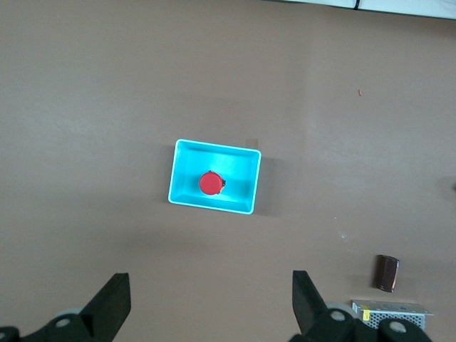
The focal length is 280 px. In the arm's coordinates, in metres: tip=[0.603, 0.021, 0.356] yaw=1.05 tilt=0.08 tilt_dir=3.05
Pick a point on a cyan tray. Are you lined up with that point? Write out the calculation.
Cyan tray: at (246, 187)
Where the gripper would land: (231, 206)
Offset right in the picture ≈ 0.029 m
Offset up in the picture ≈ 0.029 m
Picture right, in the arm's axes = (cos(yaw), sin(yaw)) = (cos(1.05), sin(1.05)) = (0.498, 0.867)
Picture up, in the arm's axes = (-sin(yaw), cos(yaw)) = (-0.867, 0.498)
Move = offset right × picture right + offset up × picture up = 0.029 × (0.498, 0.867) + 0.029 × (-0.867, 0.498) = (-0.011, 0.040) m
Target = tip + move = (0.603, 0.021) + (-0.011, 0.040) = (0.592, 0.061) m
Length of the move = √((-0.011)² + 0.040²) = 0.041 m
Lined up (within 0.02 m)? 0.041 ≥ 0.02, so no
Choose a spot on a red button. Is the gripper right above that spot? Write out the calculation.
Red button: at (209, 183)
Where the gripper would land: (231, 206)
Offset right in the picture ≈ -0.034 m
Offset up in the picture ≈ 0.043 m
Picture right, in the arm's axes = (cos(yaw), sin(yaw)) = (cos(1.05), sin(1.05)) = (0.498, 0.867)
Picture up, in the arm's axes = (-sin(yaw), cos(yaw)) = (-0.867, 0.498)
Move = offset right × picture right + offset up × picture up = -0.034 × (0.498, 0.867) + 0.043 × (-0.867, 0.498) = (-0.054, -0.008) m
Target = tip + move = (0.603, 0.021) + (-0.054, -0.008) = (0.549, 0.013) m
Length of the move = √((-0.054)² + (-0.008)²) = 0.055 m
Lined up (within 0.02 m)? 0.055 ≥ 0.02, so no
